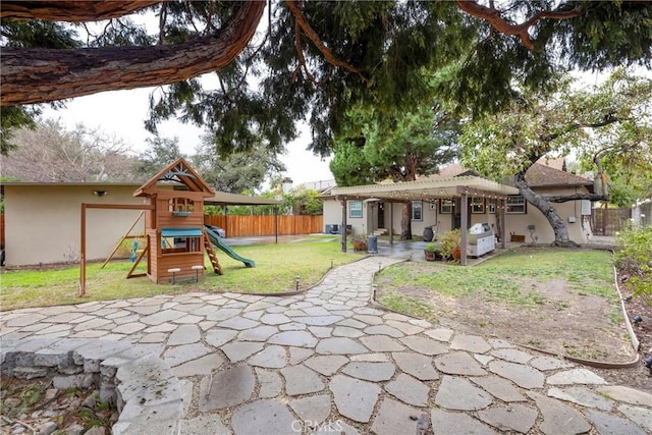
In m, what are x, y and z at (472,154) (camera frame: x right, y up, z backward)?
(5.32, 2.30, -10.76)

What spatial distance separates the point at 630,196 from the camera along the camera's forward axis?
1532 centimetres

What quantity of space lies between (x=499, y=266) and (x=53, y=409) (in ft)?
29.6

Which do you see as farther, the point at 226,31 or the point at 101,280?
the point at 101,280

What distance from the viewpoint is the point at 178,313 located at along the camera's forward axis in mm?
4238

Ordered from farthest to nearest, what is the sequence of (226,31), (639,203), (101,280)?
(639,203) → (101,280) → (226,31)

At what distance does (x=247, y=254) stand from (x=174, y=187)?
11.7ft

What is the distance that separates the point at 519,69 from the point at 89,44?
17.6ft

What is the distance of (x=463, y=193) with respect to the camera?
8.16m

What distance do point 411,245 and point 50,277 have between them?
12055 mm

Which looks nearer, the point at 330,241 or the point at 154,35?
the point at 154,35

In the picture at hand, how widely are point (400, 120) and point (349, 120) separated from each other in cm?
80

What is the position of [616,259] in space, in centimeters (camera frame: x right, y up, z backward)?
(691, -99, -703)

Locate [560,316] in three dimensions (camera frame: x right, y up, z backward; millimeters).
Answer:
(3323, -1399, -4188)

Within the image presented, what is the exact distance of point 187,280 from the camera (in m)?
6.37

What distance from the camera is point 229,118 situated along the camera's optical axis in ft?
14.3

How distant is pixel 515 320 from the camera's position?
4.05 metres

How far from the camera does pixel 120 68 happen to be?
194 centimetres

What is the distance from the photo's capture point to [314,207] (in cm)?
2333

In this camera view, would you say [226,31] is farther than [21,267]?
No

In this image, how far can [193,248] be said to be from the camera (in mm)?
6723

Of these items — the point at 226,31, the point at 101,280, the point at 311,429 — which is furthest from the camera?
the point at 101,280

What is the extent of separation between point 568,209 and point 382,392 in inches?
571
